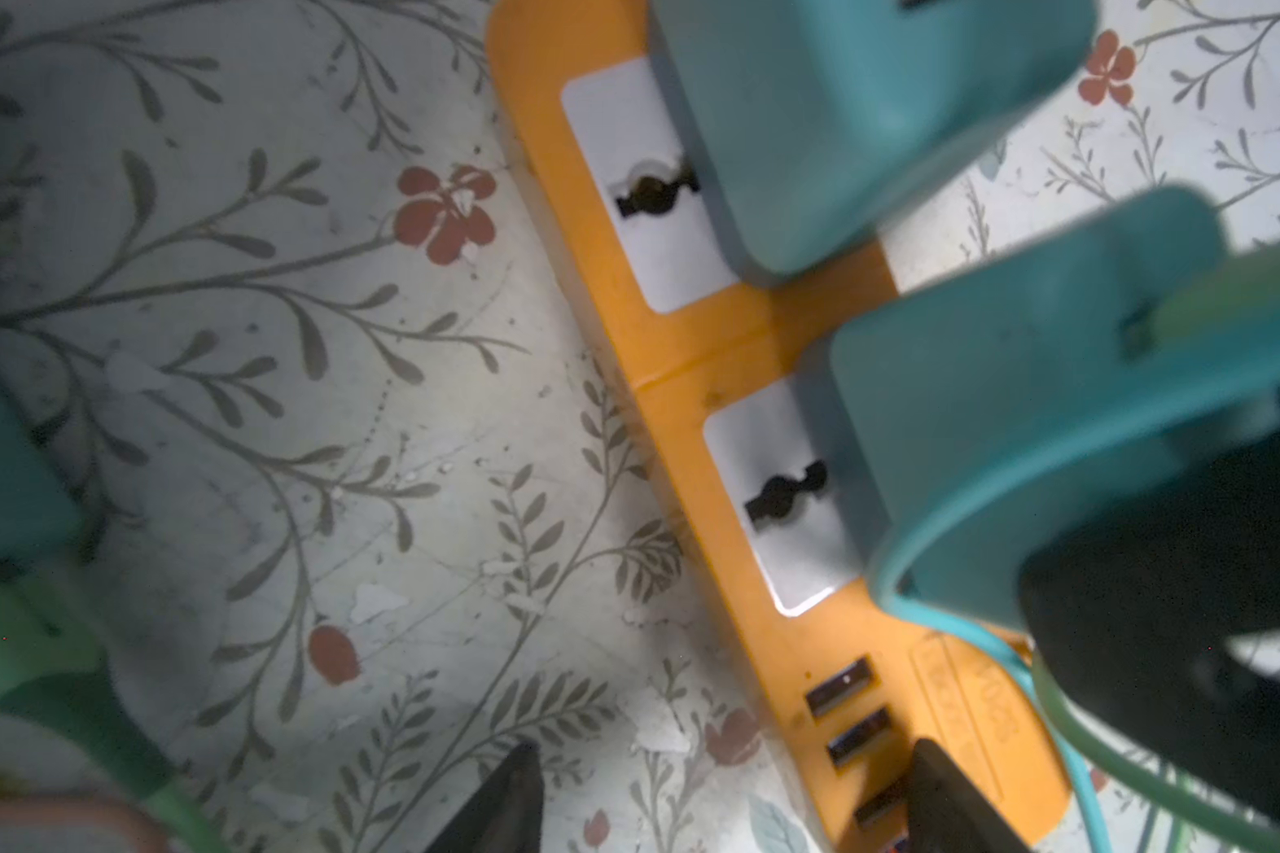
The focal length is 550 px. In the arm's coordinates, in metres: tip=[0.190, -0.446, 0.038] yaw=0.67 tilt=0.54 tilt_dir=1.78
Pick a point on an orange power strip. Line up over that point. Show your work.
Orange power strip: at (863, 684)
Going straight down, the gripper lands at: (694, 712)
Gap right in the picture ~ 0.022 m
Gap up in the picture ~ 0.015 m
Picture right, in the arm's axes = (cos(yaw), sin(yaw)) = (cos(0.67), sin(0.67)) = (0.784, 0.621)
Picture up, in the arm's axes = (-sin(yaw), cos(yaw)) = (-0.621, 0.784)
Move = gap right * picture right + gap up * picture up = 0.022 * (0.784, 0.621) + 0.015 * (-0.621, 0.784) = (0.008, 0.025) m
Target = tip + move = (0.190, -0.446) + (0.008, 0.025) = (0.198, -0.421) m
Length of the move = sqrt(0.008**2 + 0.025**2) = 0.026 m
Lined up to begin with (within 0.02 m)? 0.026 >= 0.02, so no
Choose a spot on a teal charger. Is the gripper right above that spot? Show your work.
Teal charger: at (842, 84)
Going straight down, the gripper lands at: (694, 712)
Gap right in the picture ~ 0.000 m
Gap up in the picture ~ 0.083 m
Picture right, in the arm's axes = (cos(yaw), sin(yaw)) = (cos(0.67), sin(0.67)) = (0.784, 0.621)
Picture up, in the arm's axes = (-sin(yaw), cos(yaw)) = (-0.621, 0.784)
Move = gap right * picture right + gap up * picture up = 0.000 * (0.784, 0.621) + 0.083 * (-0.621, 0.784) = (-0.052, 0.065) m
Target = tip + move = (0.190, -0.446) + (-0.052, 0.065) = (0.138, -0.381) m
Length of the move = sqrt((-0.052)**2 + 0.065**2) = 0.083 m
Lined up (within 0.02 m)? 0.083 >= 0.02, so no
